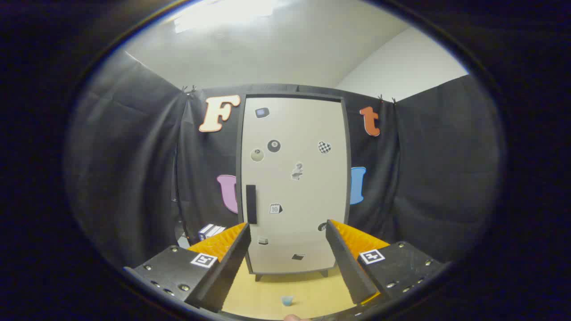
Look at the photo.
> Who's farther from the camera here, the spot at pixel <275, 86> or the tall off-white cabinet? Not visible? Then just say "can't see it".
It's the spot at pixel <275, 86>.
> Which one is deeper in the image, the spot at pixel <200, 119> or the black vertical handle? Not visible? Then just say "can't see it".
The spot at pixel <200, 119>, I'd say.
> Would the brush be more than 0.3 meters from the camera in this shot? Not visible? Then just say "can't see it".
can't see it
> Estimate the camera's range to the spot at pixel <237, 175>. No need to be exact.
The spot at pixel <237, 175> sits about 0.45 meters away.
> Looking at this photo, what's the depth of the spot at pixel <177, 147>? No need to be exact.
0.84 meters or so.
